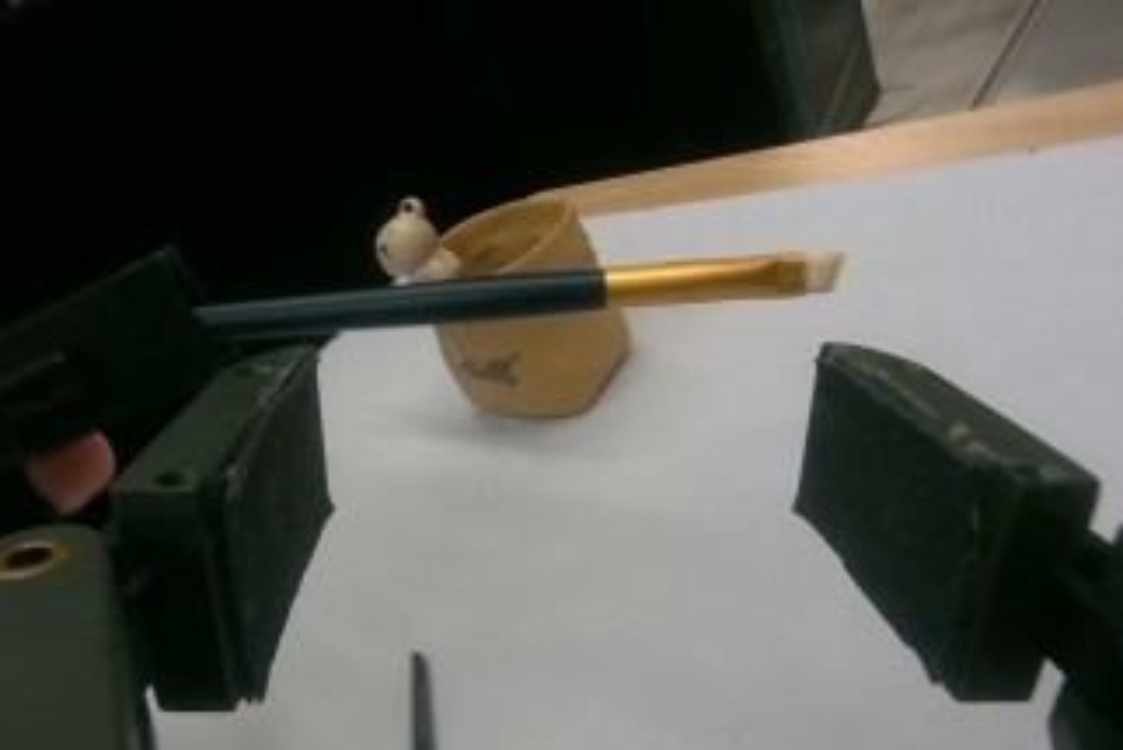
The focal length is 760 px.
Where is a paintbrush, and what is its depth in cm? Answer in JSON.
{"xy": [782, 273], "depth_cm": 13.0}
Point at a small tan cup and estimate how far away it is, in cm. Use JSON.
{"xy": [531, 364], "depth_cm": 31.7}
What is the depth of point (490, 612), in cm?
26.6
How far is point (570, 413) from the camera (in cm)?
33.3
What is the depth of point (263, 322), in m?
0.138
